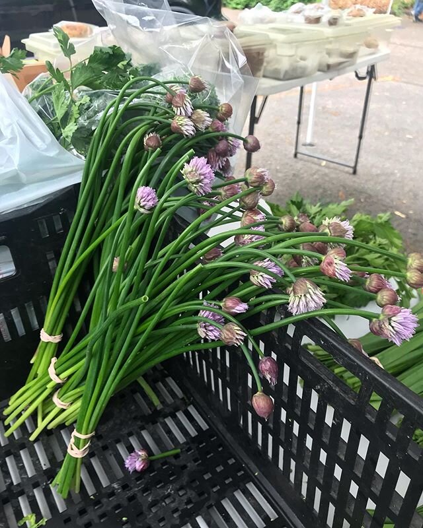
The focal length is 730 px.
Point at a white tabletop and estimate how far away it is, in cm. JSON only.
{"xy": [318, 76], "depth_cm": 462.1}
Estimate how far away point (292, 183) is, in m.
5.829
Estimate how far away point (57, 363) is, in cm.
251.6
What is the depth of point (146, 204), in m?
2.274
